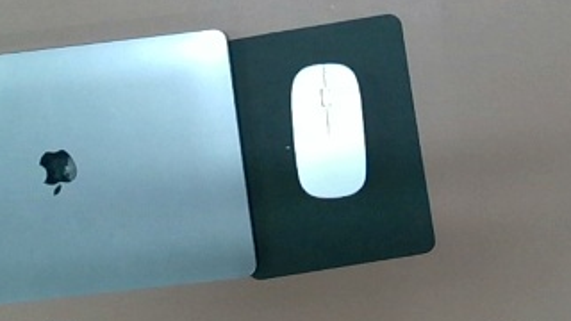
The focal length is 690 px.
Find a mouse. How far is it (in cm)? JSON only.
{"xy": [329, 129], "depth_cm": 58.3}
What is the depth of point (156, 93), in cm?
57.0
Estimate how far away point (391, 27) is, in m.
0.578
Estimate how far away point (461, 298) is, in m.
0.597
